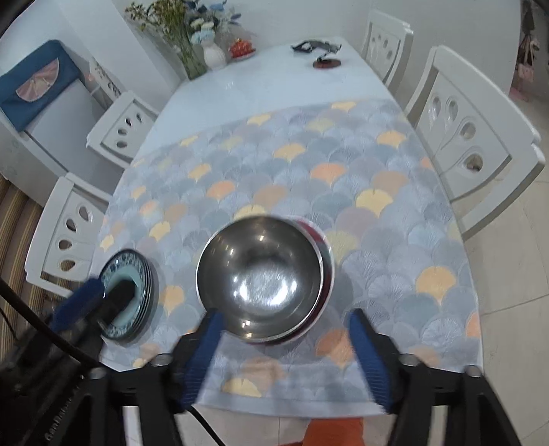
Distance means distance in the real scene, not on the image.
The distance from the spot at (114,329) to the spot at (244,294) is 29.3 centimeters.
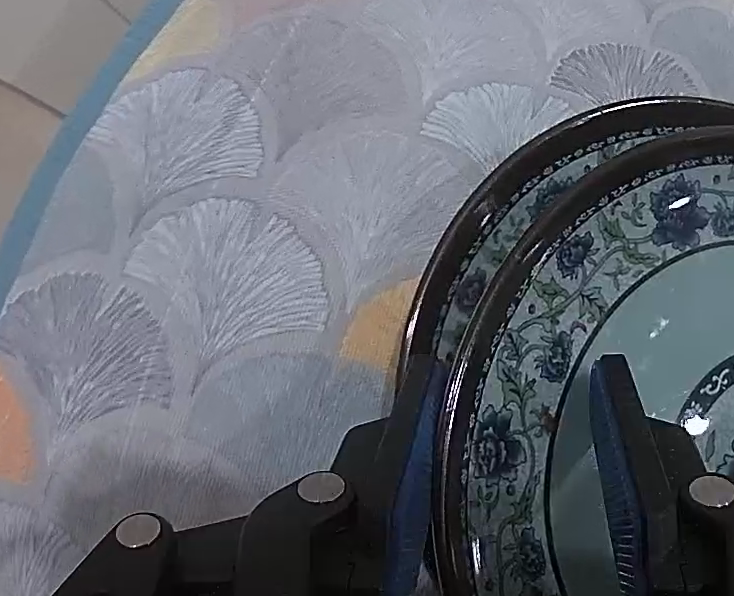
The distance from the spot at (447,381) to the spot at (652,347) is 5.2 centimeters.
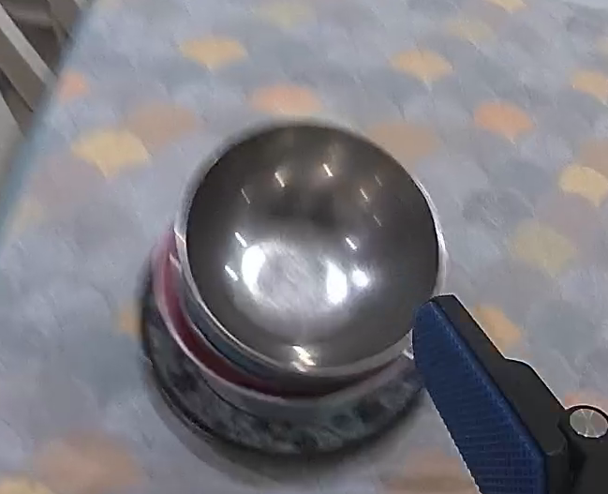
The distance from the spot at (325,217) to the spot at (83,264) is 16.8 centimeters.
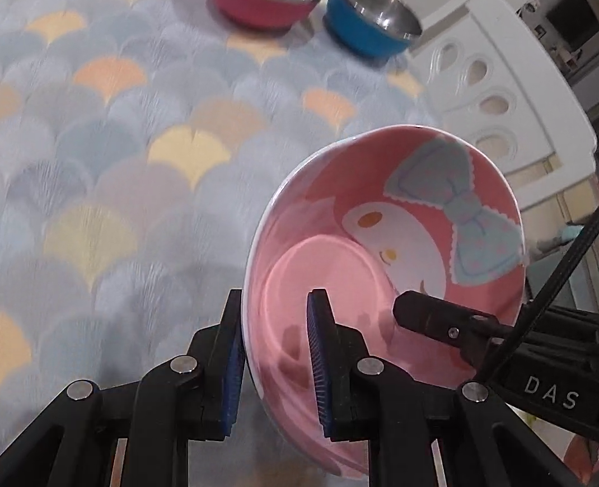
The distance from the spot at (142,70) to the spot at (39,343) is 20.7 centimeters.
